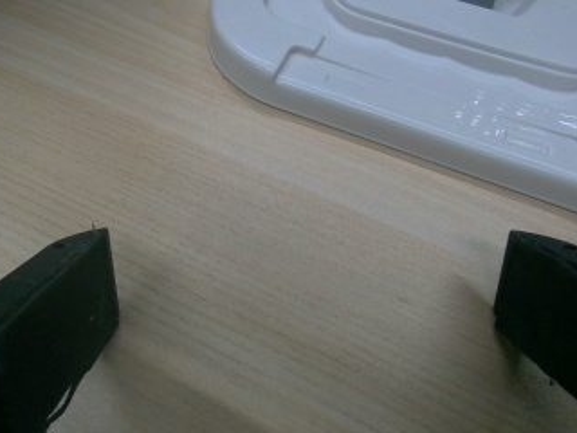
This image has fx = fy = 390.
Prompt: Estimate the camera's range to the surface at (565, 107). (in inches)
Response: 4.9 in, roughly.

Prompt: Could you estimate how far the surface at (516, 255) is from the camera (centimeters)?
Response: Somewhere near 8.0 cm.

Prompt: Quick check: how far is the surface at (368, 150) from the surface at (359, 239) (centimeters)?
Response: Close to 3.0 cm.

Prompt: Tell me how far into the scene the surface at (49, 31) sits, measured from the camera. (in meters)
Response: The camera is 0.141 m from the surface at (49, 31).

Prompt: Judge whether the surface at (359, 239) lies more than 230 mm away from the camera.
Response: nope

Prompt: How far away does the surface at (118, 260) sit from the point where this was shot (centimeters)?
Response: Maybe 10.2 cm.

